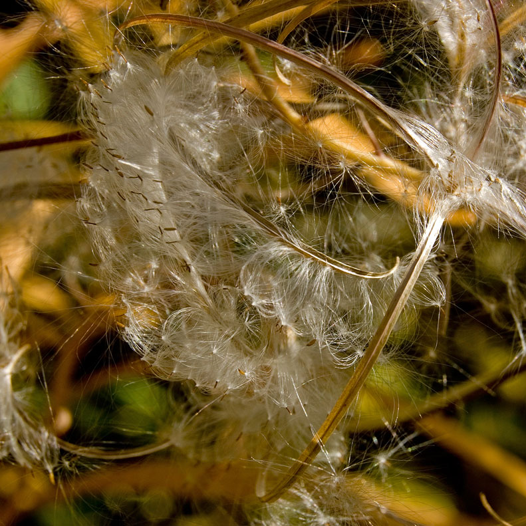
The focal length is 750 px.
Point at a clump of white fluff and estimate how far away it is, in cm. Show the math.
Location: (219, 257)
Edge pixels: (109, 70), (318, 423)
Apparent span = sqrt((318 - 109)^2 + (423 - 70)^2) = 410 px
Physical span ≈ 4.8 cm
Depth = focal length * physical span / apparent span = 750 * 4.8 / 410 = 8.8 cm
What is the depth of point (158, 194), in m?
0.083
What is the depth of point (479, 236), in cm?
10.1
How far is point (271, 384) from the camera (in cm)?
8.9
